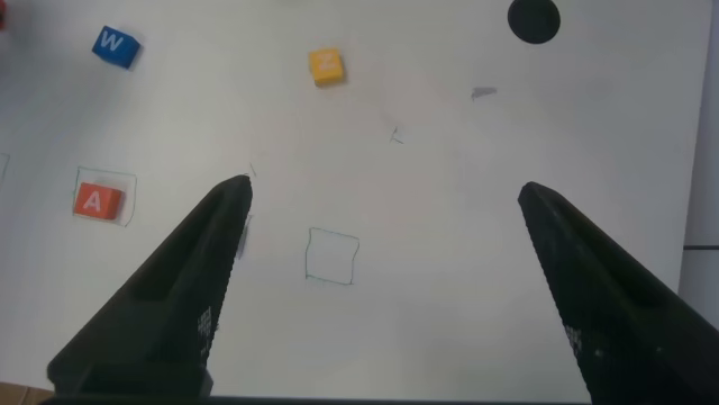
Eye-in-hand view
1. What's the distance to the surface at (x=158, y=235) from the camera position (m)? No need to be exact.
Depth: 0.35 m.
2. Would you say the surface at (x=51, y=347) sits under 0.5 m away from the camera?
Yes
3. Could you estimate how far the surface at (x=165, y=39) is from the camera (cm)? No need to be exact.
Estimated at 37 cm.
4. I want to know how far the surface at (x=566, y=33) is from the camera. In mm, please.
The camera is 396 mm from the surface at (x=566, y=33).
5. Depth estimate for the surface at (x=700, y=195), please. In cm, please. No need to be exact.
39 cm, roughly.
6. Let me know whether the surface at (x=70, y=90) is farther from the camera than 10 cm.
Yes
